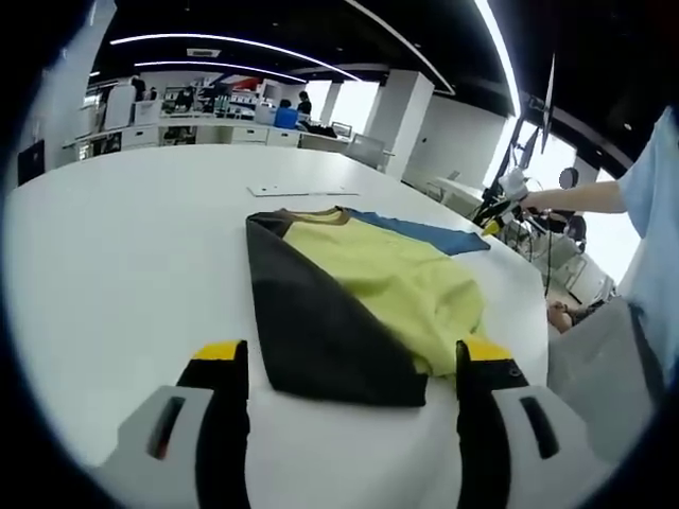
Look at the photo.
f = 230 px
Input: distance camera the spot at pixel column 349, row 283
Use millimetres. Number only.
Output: 237
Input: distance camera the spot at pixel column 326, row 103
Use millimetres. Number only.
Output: 5670
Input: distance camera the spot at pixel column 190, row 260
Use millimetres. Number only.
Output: 206
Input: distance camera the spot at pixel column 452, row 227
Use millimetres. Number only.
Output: 624
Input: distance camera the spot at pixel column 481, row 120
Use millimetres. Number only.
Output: 3750
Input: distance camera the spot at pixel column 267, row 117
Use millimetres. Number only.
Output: 2359
